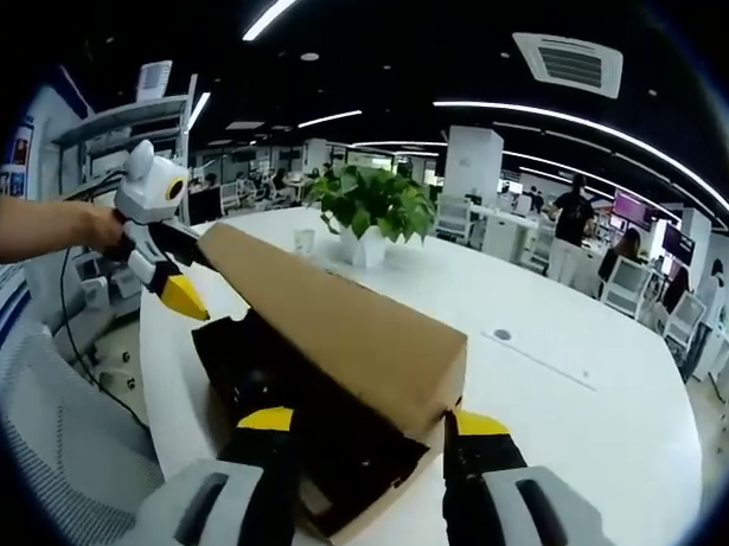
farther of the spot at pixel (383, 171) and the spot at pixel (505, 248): The spot at pixel (505, 248).
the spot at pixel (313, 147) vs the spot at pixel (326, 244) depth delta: 486.9 cm.
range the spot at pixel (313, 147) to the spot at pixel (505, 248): 521.2 cm.
